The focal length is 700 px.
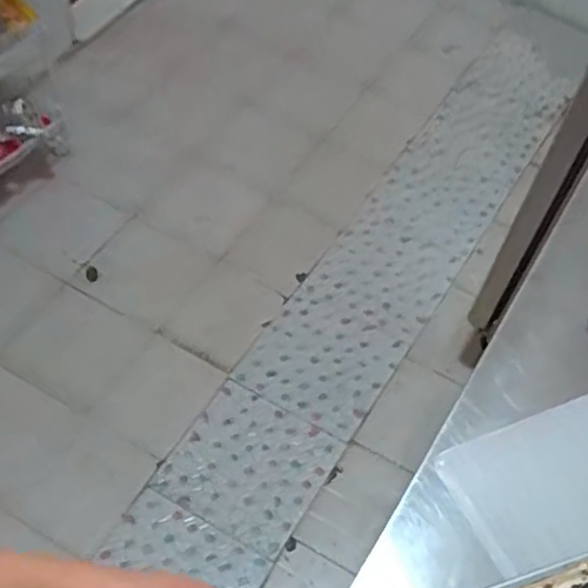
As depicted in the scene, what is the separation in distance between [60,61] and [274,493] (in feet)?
4.589

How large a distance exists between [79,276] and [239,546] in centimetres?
74.6

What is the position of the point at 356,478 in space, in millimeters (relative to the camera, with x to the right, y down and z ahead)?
(126, 370, 1352)

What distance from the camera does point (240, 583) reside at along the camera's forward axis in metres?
1.231

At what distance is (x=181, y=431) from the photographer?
1393 mm

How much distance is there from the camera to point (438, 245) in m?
1.770

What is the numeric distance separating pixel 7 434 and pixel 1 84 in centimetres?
75.7

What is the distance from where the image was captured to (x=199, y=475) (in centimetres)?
133.8

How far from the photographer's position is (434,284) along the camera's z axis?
1711 millimetres

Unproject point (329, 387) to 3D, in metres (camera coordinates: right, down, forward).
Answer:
(0.077, 0.209, 1.503)

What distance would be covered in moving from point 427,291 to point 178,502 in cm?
78.1

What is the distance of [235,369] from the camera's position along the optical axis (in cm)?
150.4

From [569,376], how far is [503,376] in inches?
2.71

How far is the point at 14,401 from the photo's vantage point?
4.347 ft

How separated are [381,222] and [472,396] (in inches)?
47.71

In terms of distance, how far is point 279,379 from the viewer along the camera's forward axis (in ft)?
4.941

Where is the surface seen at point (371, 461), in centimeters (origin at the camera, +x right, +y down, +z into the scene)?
(15.5, 34.2, 137.5)

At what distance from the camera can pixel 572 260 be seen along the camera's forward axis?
2.307ft
